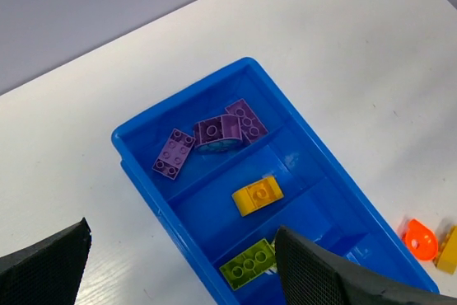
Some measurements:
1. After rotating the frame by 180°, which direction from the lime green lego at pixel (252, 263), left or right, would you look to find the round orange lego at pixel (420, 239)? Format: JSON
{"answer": "left"}
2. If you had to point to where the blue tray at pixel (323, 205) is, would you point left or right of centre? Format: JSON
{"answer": "right"}
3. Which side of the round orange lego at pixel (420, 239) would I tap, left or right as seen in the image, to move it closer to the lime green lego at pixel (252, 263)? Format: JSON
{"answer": "right"}
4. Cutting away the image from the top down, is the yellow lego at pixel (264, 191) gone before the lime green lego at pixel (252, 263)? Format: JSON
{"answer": "yes"}
